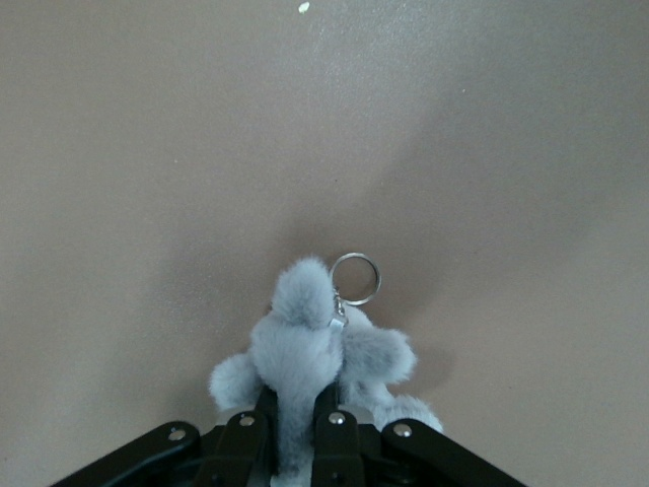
distance from camera to the spot at (539, 60) (metres): 0.165
the spot at (579, 429) depth (from camera) (metres): 0.196
distance camera to the spot at (56, 55) (metres): 0.168
less depth (the spot at (153, 55) vs the spot at (591, 403)): spot at (153, 55)
the spot at (118, 175) camera range (metres): 0.176
the spot at (195, 420) camera range (metres): 0.196
